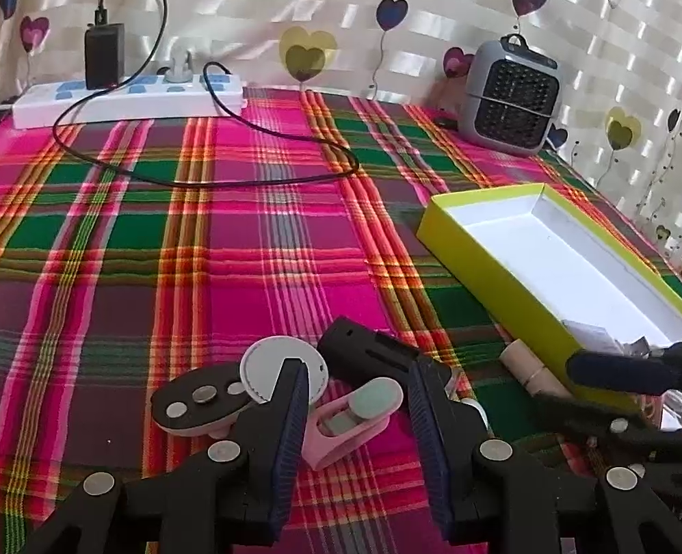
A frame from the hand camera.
> From the camera, how far is the point at x=277, y=320?
219 mm
> What's the depth of the point at x=564, y=442 in this frame?
187 mm
> the point at x=485, y=325 further from lens than the point at x=130, y=360
yep
> Need to know how much deeper the point at x=296, y=149 is than the point at x=570, y=353.
167 mm
> How far into the scene is the point at x=582, y=94, counting from the camera?
533 mm
> how far is it the point at x=582, y=94 to the point at x=296, y=149
476 mm
> what's the real distance the point at x=277, y=320 to the point at x=130, y=360
79 mm
